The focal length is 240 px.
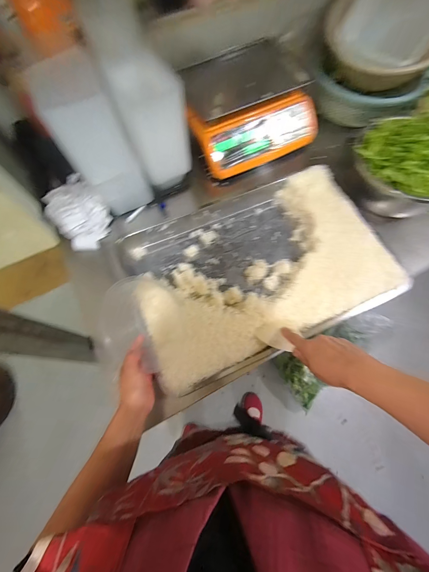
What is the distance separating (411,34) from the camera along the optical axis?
65.3 centimetres

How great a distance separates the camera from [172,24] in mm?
624

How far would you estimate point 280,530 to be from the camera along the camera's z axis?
17.4cm

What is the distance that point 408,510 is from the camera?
1.006m

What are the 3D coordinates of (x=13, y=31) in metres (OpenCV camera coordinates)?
(-0.438, -0.553, 0.519)

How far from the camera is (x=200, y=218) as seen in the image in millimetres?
619

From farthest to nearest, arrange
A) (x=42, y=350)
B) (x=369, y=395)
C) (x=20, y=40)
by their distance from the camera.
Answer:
1. (x=20, y=40)
2. (x=42, y=350)
3. (x=369, y=395)

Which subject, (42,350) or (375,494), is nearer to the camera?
(42,350)

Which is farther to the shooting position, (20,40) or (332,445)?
(332,445)

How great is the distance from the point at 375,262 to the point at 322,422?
1.039 meters

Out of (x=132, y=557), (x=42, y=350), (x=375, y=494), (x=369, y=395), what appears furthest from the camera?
(x=375, y=494)

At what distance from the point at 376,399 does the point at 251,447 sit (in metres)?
0.171

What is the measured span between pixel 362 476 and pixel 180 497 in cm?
135.1

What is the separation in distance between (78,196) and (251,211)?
0.443 metres

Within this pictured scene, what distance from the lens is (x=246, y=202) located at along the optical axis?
0.661 meters

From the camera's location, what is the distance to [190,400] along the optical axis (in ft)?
1.625

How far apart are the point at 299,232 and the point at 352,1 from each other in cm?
67.9

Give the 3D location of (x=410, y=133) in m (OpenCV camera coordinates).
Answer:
(0.450, -0.351, 0.549)

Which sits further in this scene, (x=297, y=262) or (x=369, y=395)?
(x=297, y=262)

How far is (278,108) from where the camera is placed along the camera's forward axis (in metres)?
0.673

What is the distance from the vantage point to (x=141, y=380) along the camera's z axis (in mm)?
405

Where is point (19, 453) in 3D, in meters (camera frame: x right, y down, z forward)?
(-1.064, 0.917, 1.303)

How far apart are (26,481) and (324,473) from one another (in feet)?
5.926
